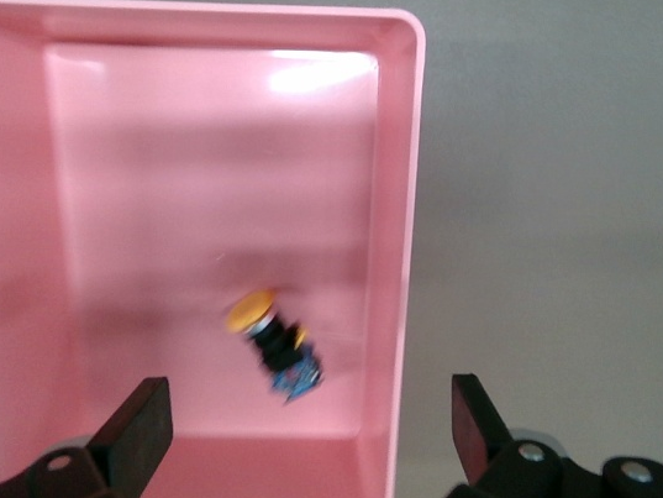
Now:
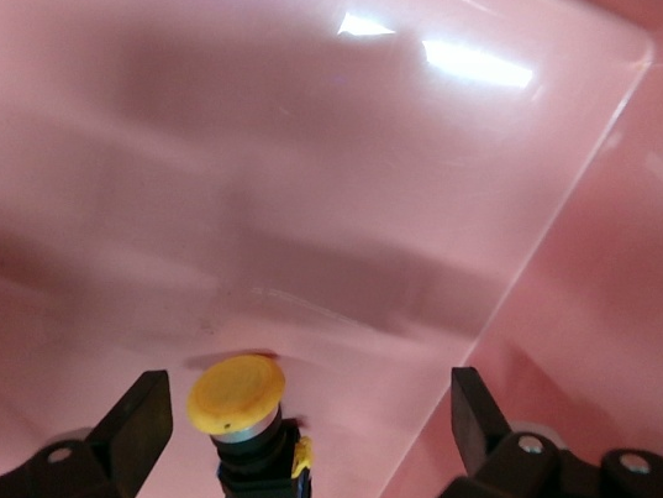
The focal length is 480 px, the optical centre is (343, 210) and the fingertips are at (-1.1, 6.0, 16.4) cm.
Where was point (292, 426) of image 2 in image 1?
[297, 327]
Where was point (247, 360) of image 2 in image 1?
[253, 294]
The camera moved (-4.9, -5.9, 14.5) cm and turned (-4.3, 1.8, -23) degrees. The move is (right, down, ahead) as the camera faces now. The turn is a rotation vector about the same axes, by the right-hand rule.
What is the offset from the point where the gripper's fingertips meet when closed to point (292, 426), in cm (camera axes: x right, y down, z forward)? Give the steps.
Same point in image 1: (297, 327)
Lens distortion: small
With the camera's turn undone = (297, 327) rotated by (4.3, -1.8, 23) degrees = (248, 261)
Shift in y = 261 − 426 = -165 px
Pixels from centre = 261 − 210 = 51 px
Depth = (focal length × move down − pixels from centre × move ahead) ÷ shift = (480 × (-5.9) − 51 × 14.5) ÷ (-165) = (-2832 − 739.5) ÷ (-165) = -3571.5 ÷ (-165) = 21.6 cm
Right of the camera = (x − centre x) × depth ÷ focal length = (292 − 343) × 21.6 ÷ 480 = -2.3 cm
Down from the camera = (y − centre y) × depth ÷ focal length = (426 − 210) × 21.6 ÷ 480 = 9.7 cm
Offset = (right, down, depth) − fingertips = (-2.3, 9.7, 21.6) − (-1.1, 6.0, 16.4) = (-1.2, 3.7, 5.2) cm
Would closing now pinch that exact spot? no
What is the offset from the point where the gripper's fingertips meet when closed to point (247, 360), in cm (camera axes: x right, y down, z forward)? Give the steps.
Same point in image 1: (253, 294)
Lens distortion: small
With the camera's turn undone = (253, 294) rotated by (4.3, -1.8, 23) degrees = (220, 214)
Shift in y = 214 − 360 = -146 px
Pixels from centre = 214 − 210 = 4 px
Depth = (focal length × move down − pixels from centre × move ahead) ÷ shift = (480 × (-5.9) − 4 × 14.5) ÷ (-146) = (-2832 − 58) ÷ (-146) = -2890 ÷ (-146) = 19.8 cm
Right of the camera = (x − centre x) × depth ÷ focal length = (247 − 343) × 19.8 ÷ 480 = -4.0 cm
Down from the camera = (y − centre y) × depth ÷ focal length = (360 − 210) × 19.8 ÷ 480 = 6.2 cm
Offset = (right, down, depth) − fingertips = (-4.0, 6.2, 19.8) − (-1.1, 6.0, 16.4) = (-2.9, 0.2, 3.4) cm
Would closing now pinch that exact spot? no
